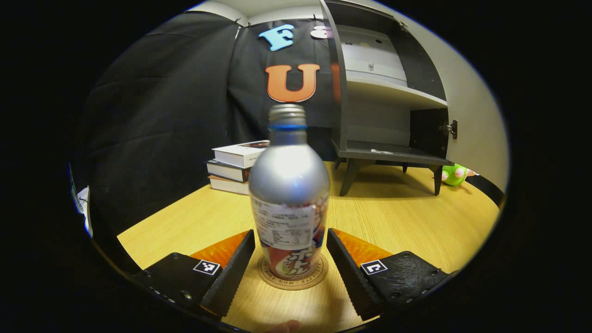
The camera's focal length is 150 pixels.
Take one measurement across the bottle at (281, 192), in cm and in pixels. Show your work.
Physical size ≈ 5.6 cm
Opposite edges: (249, 192), (329, 192)
Apparent size = 329 − 249 = 80 px
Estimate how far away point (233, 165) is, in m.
0.375
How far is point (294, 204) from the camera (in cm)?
8.8
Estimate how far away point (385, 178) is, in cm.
48.5
